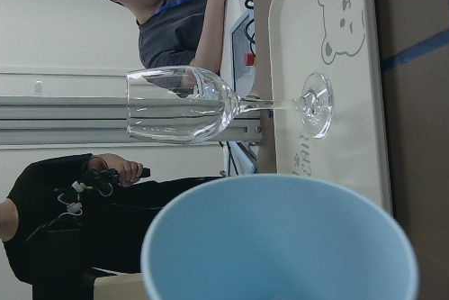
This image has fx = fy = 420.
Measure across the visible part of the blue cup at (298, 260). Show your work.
Physical size ≈ 8.5 cm
Edges: (141, 262), (415, 260)
Size in the image = sqrt((415 - 141)^2 + (262 - 260)^2) = 274 px
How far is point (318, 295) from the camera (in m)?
0.171
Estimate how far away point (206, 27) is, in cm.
126.7
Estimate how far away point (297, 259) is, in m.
0.176
